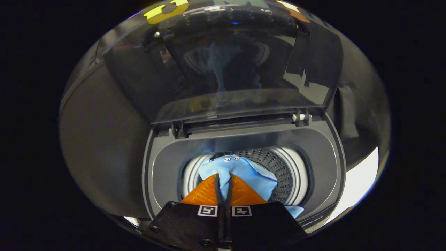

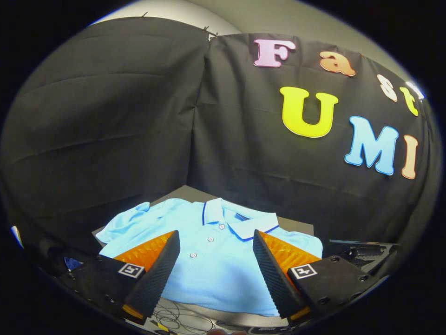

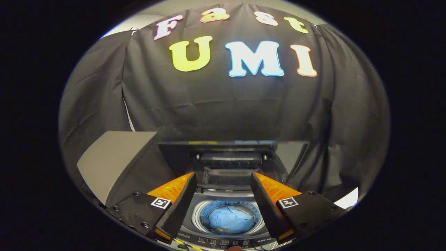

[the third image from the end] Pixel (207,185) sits 10.5cm from the camera.
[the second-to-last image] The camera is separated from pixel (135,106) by 58.6cm.
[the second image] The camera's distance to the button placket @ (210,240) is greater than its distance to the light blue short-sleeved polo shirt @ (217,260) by 4.2cm.
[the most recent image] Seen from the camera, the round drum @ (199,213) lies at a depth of 31.0cm.
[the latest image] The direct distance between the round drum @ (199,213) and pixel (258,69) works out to 87.8cm.
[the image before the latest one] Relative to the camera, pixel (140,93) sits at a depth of 57.9cm.
